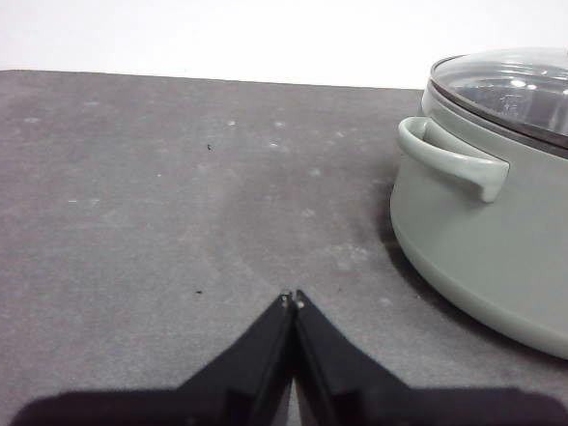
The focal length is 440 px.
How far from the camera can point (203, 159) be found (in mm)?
488

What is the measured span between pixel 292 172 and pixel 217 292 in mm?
205

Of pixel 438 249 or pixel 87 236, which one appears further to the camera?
pixel 87 236

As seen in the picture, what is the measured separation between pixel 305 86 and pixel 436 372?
1.966 ft

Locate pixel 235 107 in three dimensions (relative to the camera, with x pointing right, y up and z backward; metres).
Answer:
(-0.071, 0.154, -0.643)

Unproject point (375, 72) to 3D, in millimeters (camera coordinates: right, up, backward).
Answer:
(166, 255, -798)

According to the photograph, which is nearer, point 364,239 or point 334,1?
point 364,239

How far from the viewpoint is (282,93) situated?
28.49 inches

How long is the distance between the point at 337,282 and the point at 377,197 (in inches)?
5.71

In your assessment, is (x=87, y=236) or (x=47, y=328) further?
(x=87, y=236)

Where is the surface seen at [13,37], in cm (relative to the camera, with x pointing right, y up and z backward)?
(-41.8, 27.1, -68.7)

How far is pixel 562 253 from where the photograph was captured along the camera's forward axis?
22.9 centimetres

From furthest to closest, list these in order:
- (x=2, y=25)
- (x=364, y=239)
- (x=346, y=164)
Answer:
(x=2, y=25)
(x=346, y=164)
(x=364, y=239)

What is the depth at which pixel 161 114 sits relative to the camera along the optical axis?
0.595 metres

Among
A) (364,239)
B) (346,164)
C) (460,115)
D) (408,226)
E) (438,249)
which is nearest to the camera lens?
(460,115)

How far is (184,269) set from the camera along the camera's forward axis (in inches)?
12.91

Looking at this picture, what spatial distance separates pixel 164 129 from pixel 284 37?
31.2 centimetres

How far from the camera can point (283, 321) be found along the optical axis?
108 millimetres

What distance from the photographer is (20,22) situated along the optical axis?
678mm

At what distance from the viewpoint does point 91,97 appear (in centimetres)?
63.0

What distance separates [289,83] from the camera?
0.775 meters

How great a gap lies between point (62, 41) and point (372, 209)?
1.900 feet

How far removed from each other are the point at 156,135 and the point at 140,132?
0.064 ft
